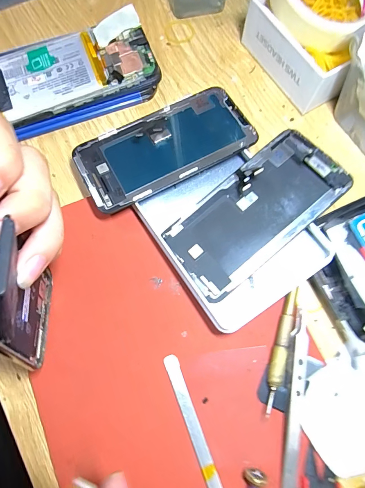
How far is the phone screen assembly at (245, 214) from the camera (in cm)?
23.1
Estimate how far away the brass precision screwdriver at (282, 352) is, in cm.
21.9
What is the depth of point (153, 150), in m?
0.248
